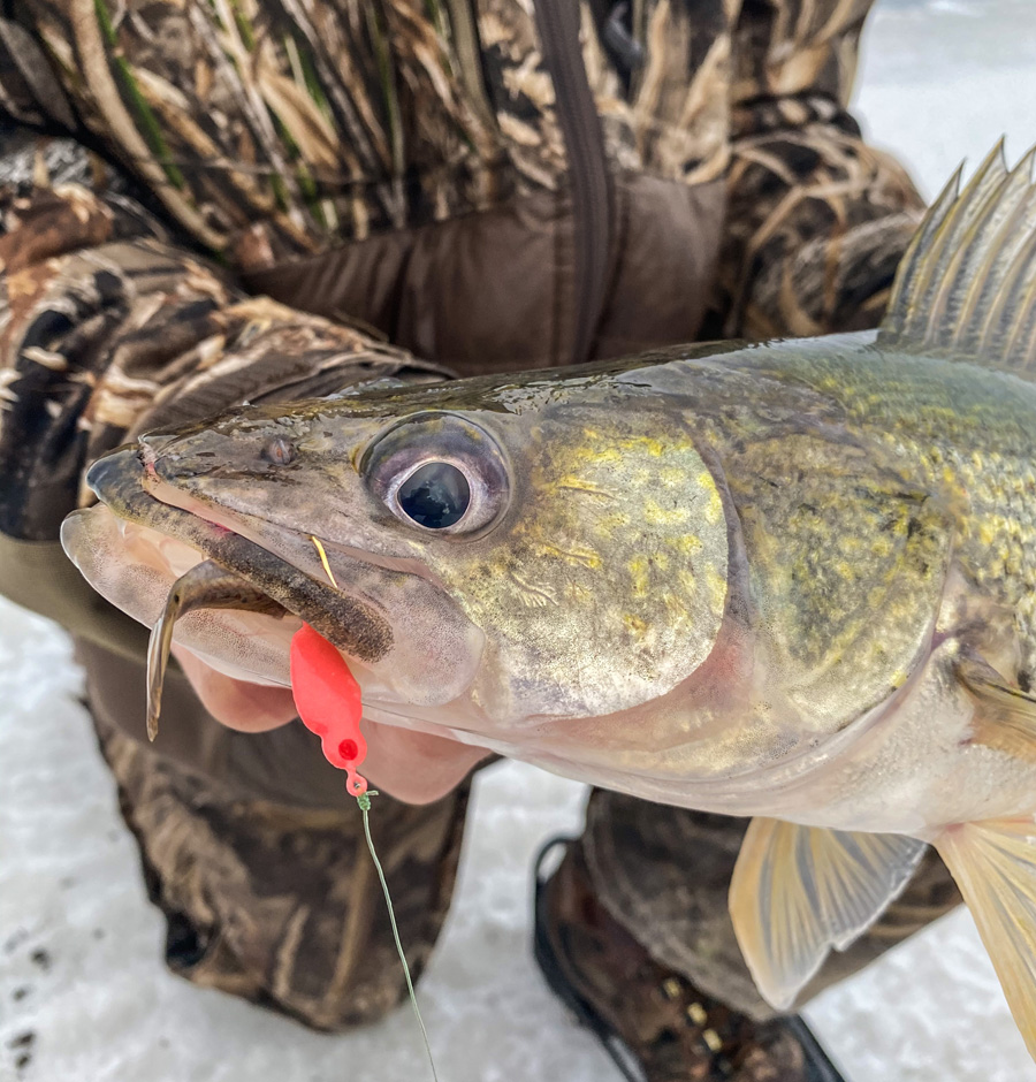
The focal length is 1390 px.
How far is the soft plastic lure near (328, 702) from where the picture was taken?
=> about 23.2 cm
Q: distance between the soft plastic lure near (328, 702) and the point at (1021, 248)?
=> about 19.4 cm
How far would I have to move to get from the point at (988, 783) to the point at (843, 792) in a straight line?
=> about 3.5 cm
Estimate depth: the point at (843, 792).
=> about 27.9 cm
What's the camera's distance to the point at (1021, 248)?
=> about 31.7 cm
How far is the point at (988, 783) from me, looking through this camera?
=> about 29.0 cm
Need depth of the point at (1006, 528) from the camera.
=> about 27.8 cm
